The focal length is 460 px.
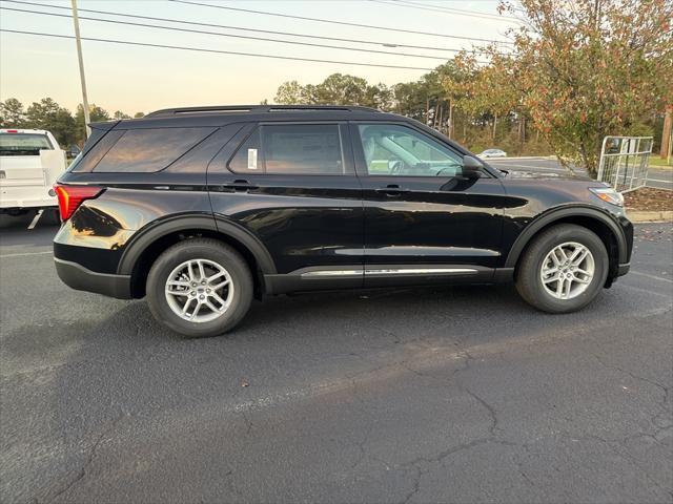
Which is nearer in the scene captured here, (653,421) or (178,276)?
(653,421)

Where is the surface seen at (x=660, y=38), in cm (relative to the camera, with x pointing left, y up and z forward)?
(-643, 424, 917)

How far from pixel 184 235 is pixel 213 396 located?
1.40m

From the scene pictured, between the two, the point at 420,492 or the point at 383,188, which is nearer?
the point at 420,492

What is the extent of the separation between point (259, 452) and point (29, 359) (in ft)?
7.10

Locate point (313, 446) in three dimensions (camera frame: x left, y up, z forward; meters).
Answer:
(0.12, -1.00, 2.38)

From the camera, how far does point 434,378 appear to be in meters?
3.04

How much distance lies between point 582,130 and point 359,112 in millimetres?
8307

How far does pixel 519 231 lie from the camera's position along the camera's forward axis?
3.90 metres

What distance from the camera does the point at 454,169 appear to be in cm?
388

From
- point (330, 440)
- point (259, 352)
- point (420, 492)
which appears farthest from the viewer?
point (259, 352)

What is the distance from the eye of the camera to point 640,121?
11.0 m

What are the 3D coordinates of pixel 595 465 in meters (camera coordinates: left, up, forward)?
(-1.24, -1.02, 2.21)

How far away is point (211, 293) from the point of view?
12.1ft

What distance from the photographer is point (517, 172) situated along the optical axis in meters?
4.39

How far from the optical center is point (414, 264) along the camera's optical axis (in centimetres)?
384

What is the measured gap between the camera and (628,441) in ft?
7.84

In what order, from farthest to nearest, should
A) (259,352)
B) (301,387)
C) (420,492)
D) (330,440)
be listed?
(259,352) > (301,387) > (330,440) > (420,492)

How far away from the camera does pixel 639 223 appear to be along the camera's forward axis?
29.2 feet

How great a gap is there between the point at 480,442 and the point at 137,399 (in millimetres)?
2036

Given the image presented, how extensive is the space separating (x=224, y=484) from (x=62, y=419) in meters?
1.19

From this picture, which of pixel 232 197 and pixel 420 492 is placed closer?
pixel 420 492

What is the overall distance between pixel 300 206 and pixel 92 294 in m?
2.78
